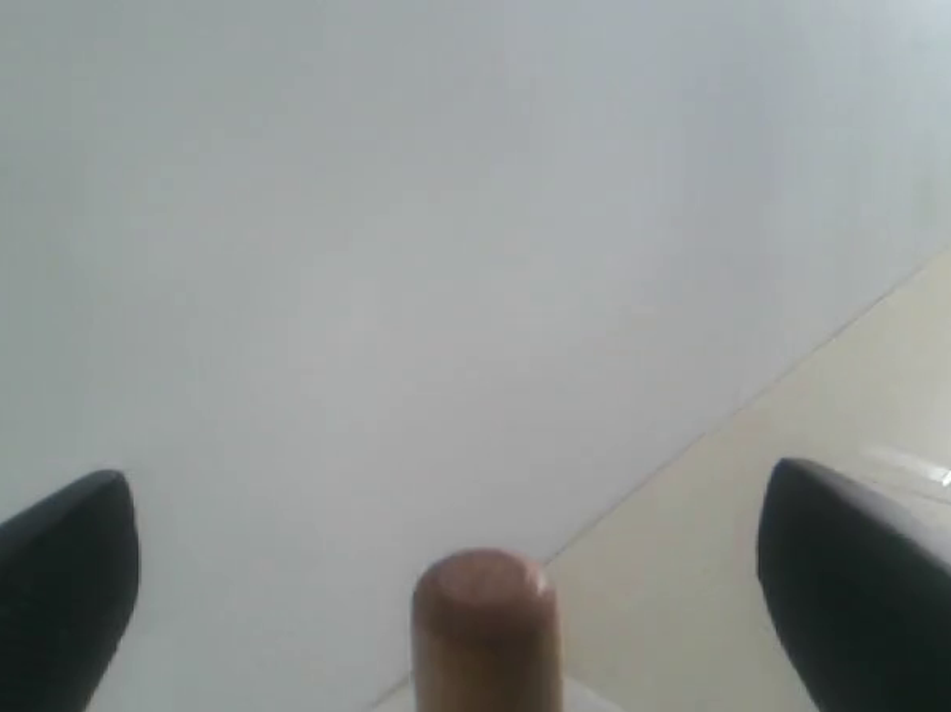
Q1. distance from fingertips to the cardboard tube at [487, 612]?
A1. Around 11 mm.

